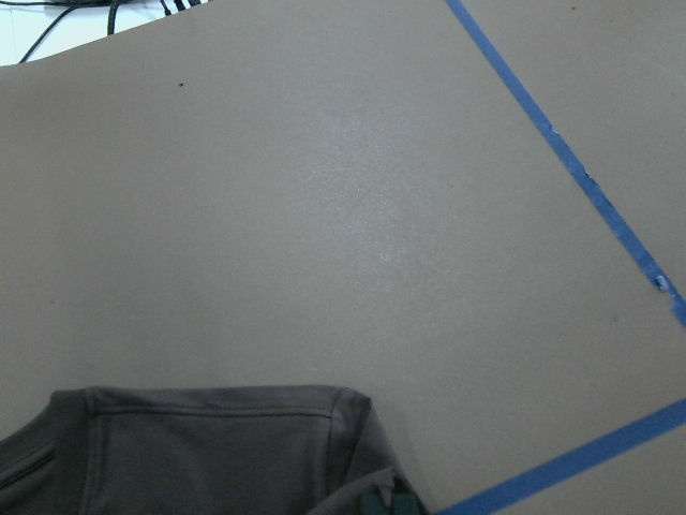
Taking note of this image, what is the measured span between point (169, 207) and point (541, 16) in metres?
0.30

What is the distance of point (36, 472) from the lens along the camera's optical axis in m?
0.25

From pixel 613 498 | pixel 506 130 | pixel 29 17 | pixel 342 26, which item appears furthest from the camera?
pixel 29 17

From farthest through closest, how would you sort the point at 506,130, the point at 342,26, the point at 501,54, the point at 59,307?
the point at 342,26 → the point at 501,54 → the point at 506,130 → the point at 59,307

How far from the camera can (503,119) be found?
0.33 metres

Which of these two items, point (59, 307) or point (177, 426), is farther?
point (59, 307)

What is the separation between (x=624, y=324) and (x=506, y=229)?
0.08 metres

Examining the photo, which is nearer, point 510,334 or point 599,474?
point 599,474

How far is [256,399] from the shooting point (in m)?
0.26

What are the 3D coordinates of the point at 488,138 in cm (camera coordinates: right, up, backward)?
(9.4, 7.6, -32.3)

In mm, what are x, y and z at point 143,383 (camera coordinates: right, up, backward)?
(-110, -70, -271)

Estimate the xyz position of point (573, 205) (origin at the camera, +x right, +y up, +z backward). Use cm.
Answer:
(13.8, 3.0, -29.7)

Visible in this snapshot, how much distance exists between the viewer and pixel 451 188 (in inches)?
12.17

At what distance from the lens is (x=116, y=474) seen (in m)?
0.25

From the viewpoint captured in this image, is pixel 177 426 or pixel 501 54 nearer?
pixel 177 426

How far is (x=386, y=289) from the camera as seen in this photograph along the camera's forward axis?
11.14 inches

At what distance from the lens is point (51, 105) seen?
0.37m

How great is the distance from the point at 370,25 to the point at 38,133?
0.26 metres

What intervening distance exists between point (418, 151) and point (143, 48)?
0.769 ft

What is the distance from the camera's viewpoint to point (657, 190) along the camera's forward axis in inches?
11.70

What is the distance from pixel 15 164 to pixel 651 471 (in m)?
0.42

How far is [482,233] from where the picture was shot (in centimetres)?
29.4

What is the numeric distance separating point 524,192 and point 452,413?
0.14 meters
